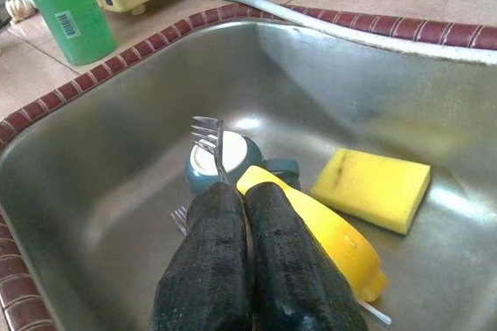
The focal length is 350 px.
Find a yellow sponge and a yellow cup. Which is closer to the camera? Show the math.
Yellow sponge: at (377, 189), depth ≈ 32.5 cm
Yellow cup: at (355, 258), depth ≈ 23.5 cm
Depths: 23.5 < 32.5
Closer to the camera: yellow cup
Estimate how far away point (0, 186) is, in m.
0.29
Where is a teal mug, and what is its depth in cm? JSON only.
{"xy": [241, 152], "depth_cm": 31.6}
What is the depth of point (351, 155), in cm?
36.3
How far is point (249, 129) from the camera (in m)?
0.45
